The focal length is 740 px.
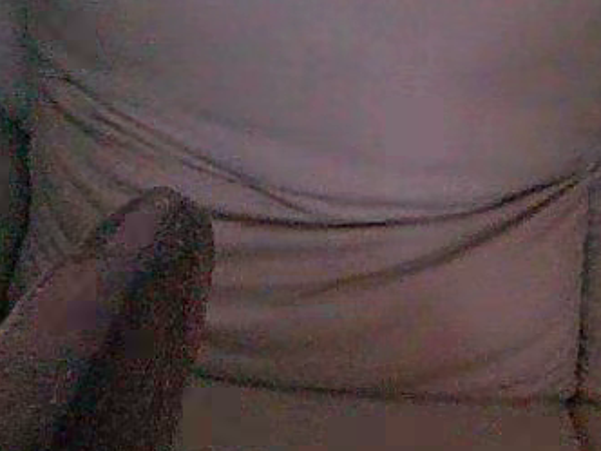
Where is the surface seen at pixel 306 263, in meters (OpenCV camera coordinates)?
(0.006, 0.029, 0.571)

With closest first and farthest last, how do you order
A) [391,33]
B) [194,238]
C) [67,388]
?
[67,388] < [194,238] < [391,33]

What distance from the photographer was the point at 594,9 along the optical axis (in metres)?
0.52

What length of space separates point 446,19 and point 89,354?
48.6 cm

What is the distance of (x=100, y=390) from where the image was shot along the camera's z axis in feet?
0.22

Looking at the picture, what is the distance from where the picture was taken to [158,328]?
3.22 inches

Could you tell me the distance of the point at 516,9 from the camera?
1.671ft

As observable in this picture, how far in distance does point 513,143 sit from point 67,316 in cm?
52.4

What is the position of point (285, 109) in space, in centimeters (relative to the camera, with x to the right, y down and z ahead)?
(-1.1, -8.6, 54.1)

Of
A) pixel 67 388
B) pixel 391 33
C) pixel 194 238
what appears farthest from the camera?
pixel 391 33

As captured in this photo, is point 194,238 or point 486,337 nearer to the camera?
point 194,238

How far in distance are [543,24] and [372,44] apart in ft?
0.43

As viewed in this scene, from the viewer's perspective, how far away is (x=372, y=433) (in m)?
0.55

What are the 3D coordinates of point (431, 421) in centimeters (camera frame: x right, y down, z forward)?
(10.2, 15.1, 56.7)

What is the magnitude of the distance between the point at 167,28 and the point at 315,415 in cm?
30.7

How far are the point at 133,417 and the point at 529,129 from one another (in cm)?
52.6

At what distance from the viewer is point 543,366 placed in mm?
594

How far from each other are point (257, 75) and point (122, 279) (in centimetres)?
47.2

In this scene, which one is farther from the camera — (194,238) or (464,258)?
(464,258)

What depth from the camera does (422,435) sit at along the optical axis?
0.55 meters

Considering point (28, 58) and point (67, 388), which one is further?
point (28, 58)

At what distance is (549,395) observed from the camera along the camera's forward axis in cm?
59.9

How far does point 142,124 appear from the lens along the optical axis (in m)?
0.57
